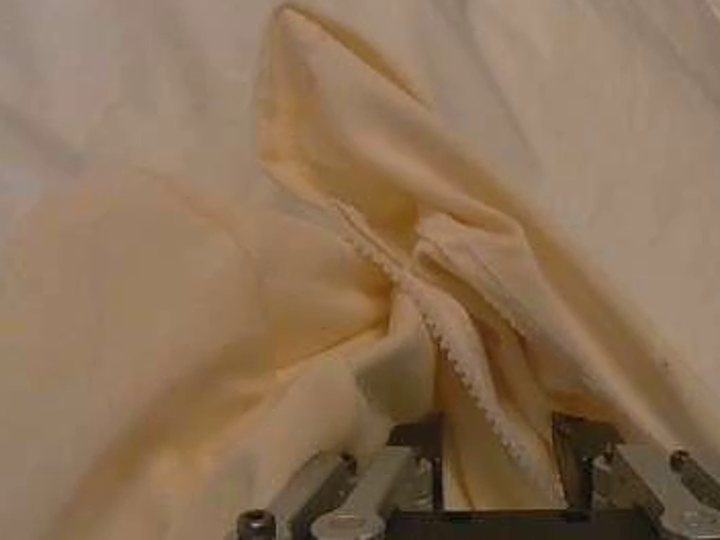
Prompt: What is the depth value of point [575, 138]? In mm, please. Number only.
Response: 438

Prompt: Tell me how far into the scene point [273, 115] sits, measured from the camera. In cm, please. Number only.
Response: 24.2

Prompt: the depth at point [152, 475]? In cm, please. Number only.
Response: 19.7

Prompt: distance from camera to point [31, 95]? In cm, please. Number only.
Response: 25.9

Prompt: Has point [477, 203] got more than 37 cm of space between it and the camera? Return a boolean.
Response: false

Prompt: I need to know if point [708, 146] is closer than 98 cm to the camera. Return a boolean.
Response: true

